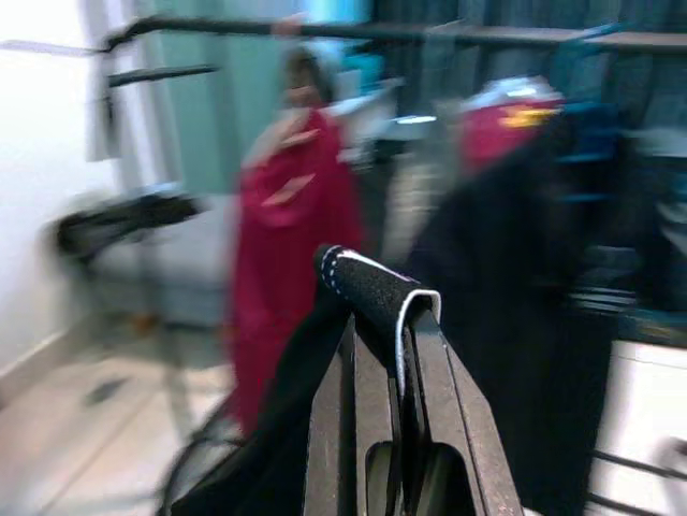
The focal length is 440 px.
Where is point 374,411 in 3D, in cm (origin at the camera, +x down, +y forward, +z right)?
(2.7, 7.0, 0.5)

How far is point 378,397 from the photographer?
7.3 centimetres

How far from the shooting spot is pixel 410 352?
3.14 inches

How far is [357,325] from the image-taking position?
89 mm

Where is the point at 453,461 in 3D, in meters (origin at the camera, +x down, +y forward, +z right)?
(0.033, 0.065, 0.017)

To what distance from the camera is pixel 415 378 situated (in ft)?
0.244

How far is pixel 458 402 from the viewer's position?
7.1 cm

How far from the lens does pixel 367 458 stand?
6.6cm

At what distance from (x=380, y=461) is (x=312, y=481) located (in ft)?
0.037

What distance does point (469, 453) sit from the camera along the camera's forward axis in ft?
0.212

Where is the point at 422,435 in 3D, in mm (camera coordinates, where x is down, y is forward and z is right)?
(30, 67, 13)

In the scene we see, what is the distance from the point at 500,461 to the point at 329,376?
3.1 centimetres

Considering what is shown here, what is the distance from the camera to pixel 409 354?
8.0 cm

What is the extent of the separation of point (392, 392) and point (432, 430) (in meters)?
0.010

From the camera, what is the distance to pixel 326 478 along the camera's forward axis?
0.063 meters

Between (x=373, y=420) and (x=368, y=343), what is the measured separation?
17 mm
